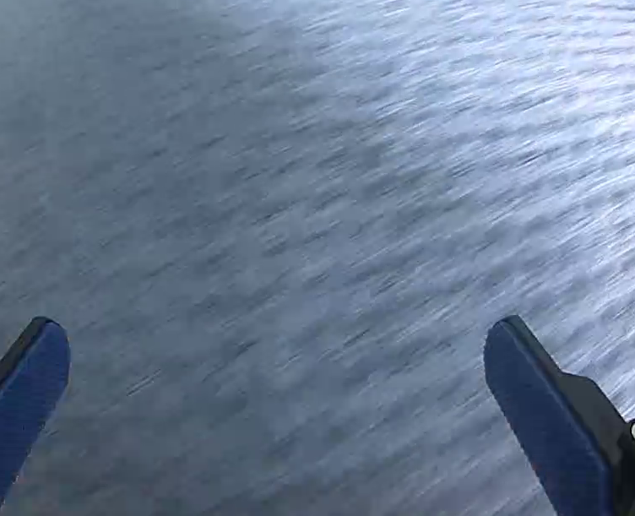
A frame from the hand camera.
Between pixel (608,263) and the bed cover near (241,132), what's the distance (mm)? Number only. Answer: 265
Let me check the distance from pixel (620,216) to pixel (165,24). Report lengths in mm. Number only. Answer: 377
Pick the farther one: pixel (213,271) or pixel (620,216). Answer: pixel (620,216)
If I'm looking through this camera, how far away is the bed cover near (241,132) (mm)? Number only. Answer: 330
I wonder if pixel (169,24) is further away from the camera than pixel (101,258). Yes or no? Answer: yes
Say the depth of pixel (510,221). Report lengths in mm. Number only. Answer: 322
